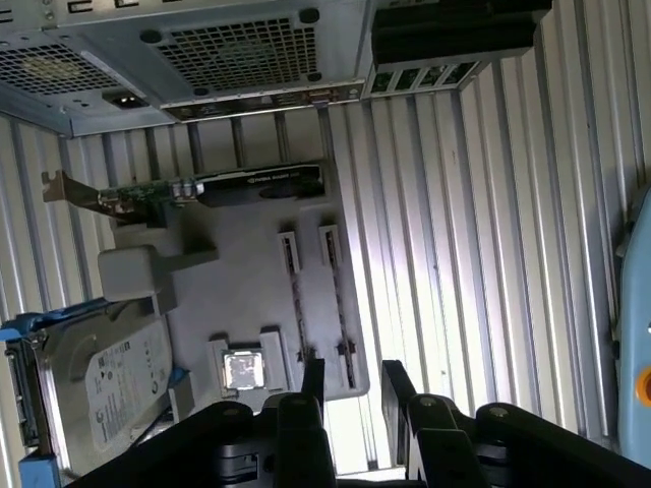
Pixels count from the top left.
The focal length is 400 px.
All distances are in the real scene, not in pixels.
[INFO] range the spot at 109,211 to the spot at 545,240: 36.4 cm
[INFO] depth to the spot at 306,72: 27.5 cm
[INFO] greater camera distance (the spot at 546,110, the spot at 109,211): the spot at 546,110
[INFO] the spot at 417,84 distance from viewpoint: 32.9 cm
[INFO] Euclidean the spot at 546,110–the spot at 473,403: 27.5 cm
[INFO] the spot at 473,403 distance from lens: 37.3 cm
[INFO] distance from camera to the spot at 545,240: 36.3 cm
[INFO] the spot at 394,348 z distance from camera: 36.9 cm
